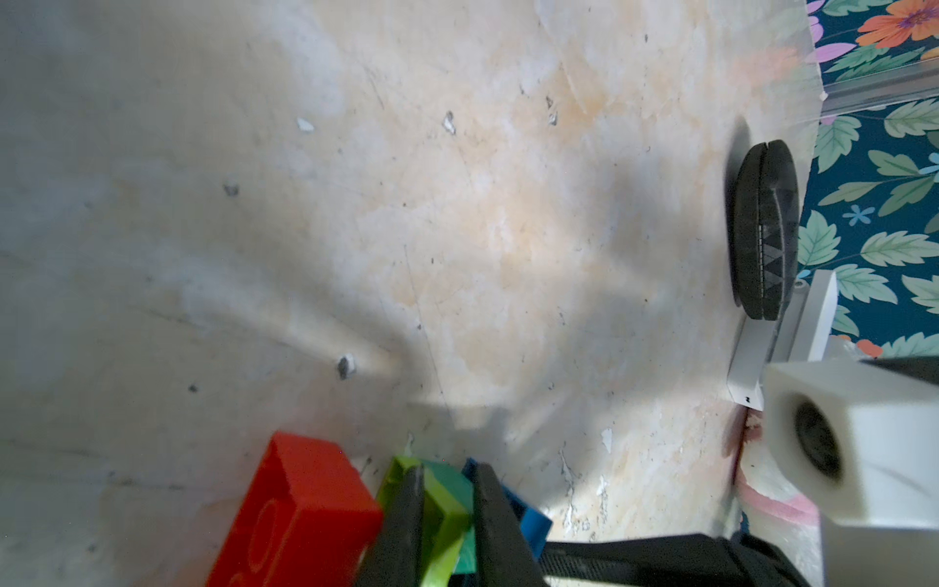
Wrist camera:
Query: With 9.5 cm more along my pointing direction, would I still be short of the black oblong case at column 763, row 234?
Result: Yes.
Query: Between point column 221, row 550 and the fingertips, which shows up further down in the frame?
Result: Point column 221, row 550.
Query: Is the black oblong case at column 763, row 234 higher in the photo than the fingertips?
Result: Yes.
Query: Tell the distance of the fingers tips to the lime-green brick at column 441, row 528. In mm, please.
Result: 26 mm.
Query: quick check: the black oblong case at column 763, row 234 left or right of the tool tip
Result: Right.
